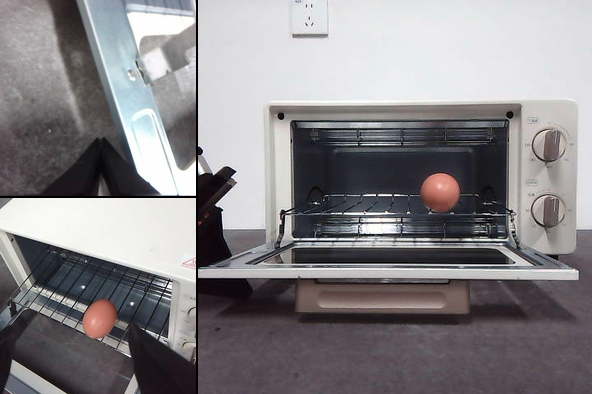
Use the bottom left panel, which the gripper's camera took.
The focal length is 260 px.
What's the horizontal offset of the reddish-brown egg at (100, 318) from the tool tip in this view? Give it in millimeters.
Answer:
right: 42 millimeters
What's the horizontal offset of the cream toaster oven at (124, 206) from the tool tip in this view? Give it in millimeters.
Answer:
right: 73 millimeters
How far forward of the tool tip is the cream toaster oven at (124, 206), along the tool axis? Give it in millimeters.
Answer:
261 millimeters
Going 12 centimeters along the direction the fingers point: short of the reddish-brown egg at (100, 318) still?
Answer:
yes
